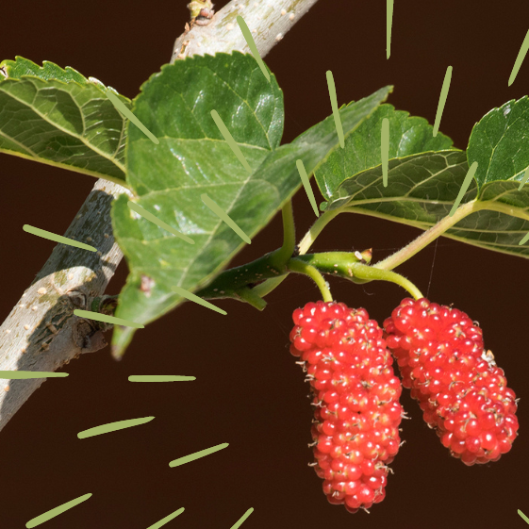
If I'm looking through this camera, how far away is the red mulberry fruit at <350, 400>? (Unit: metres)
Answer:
0.164 metres
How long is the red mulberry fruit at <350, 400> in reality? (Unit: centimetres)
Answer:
2.5 centimetres
